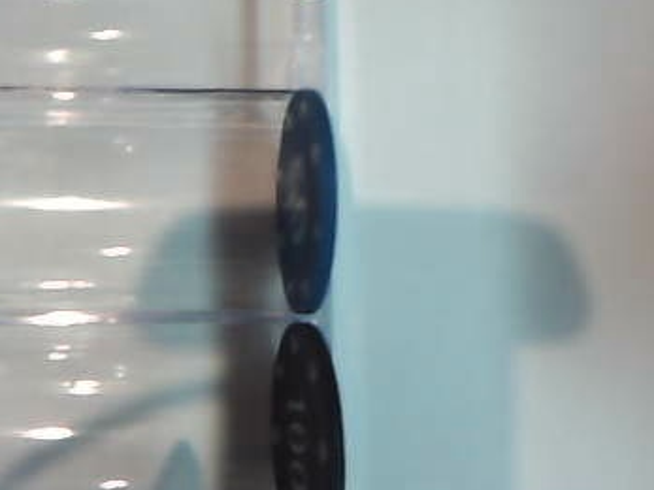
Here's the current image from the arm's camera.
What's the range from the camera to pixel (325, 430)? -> 129 mm.
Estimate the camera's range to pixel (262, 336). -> 164 mm.
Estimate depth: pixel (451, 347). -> 170 mm.
